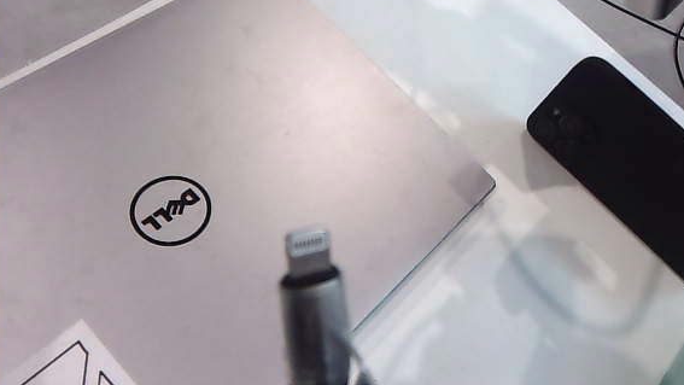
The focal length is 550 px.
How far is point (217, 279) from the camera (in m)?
0.284
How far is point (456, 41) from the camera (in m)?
0.422
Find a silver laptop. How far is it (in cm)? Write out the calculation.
Location: (158, 158)
Opposite edges: (35, 352), (345, 38)
Size in pixels = sqrt((345 - 35)**2 + (352 - 38)**2) = 441 px
True size ~ 24.9 cm
Depth = focal length * true size / size in pixels = 550 * 24.9 / 441 = 31.1 cm
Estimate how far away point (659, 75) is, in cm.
143.1
